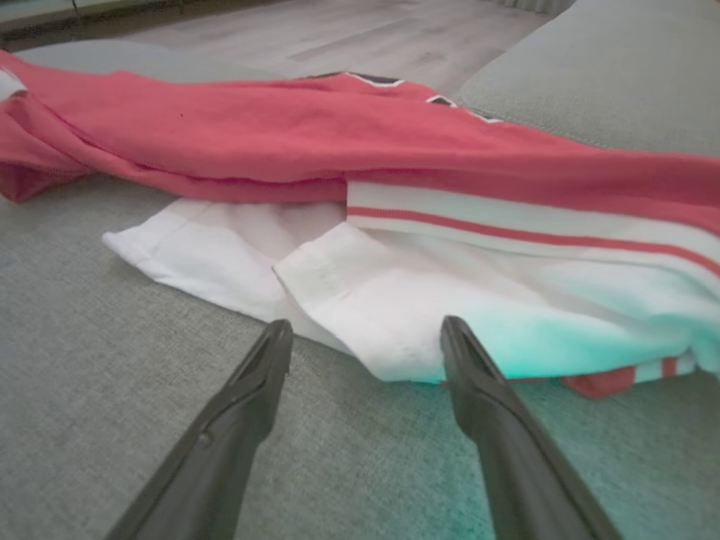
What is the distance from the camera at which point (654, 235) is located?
10.7 centimetres

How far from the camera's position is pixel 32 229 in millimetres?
165

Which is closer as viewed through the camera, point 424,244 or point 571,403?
point 571,403

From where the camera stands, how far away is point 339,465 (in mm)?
98

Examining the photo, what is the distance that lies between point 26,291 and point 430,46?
2125 mm

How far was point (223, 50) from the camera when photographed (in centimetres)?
164.4

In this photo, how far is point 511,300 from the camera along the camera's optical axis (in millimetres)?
117

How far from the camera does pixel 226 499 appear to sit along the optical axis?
0.06 m

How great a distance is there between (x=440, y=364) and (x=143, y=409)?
0.09m

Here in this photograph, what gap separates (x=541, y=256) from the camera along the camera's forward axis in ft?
0.40

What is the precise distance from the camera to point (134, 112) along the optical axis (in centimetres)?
17.6

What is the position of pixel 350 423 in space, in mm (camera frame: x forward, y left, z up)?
(106, 3, -45)

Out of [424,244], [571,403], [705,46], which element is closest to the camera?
[571,403]

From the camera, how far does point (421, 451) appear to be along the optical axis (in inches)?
3.97

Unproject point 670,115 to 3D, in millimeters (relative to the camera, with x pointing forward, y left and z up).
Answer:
(396, -331, 166)

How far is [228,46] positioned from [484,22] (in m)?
1.63

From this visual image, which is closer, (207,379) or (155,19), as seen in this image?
(207,379)

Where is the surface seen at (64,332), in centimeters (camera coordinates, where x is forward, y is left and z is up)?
(12.7, 10.4, -2.2)

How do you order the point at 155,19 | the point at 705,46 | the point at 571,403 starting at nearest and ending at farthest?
1. the point at 571,403
2. the point at 705,46
3. the point at 155,19

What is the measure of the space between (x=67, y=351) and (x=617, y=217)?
0.18 meters

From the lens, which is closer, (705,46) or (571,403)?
(571,403)

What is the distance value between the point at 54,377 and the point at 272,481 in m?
0.08

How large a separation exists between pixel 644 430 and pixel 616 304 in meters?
0.04
